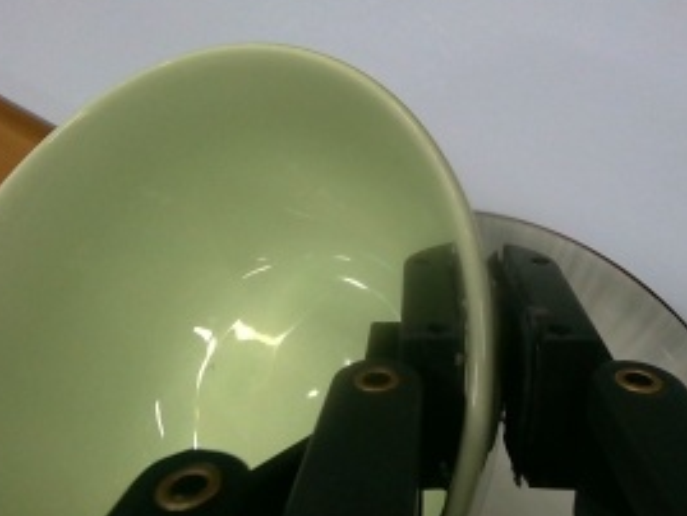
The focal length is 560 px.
Okay, how far behind the point at (458, 369) does the point at (323, 251) sit? -> around 4.0 in
What's the depth of the point at (389, 108) in this frame? -> around 4.2 in
Along the viewing direction, how far away is the point at (284, 37)? -> around 11.6 in
What's the camera's distance to the point at (683, 103)? -> around 8.5 in
If you stretched a string from the point at (389, 108) straight to the point at (323, 251), how long would it be? -> around 3.0 in
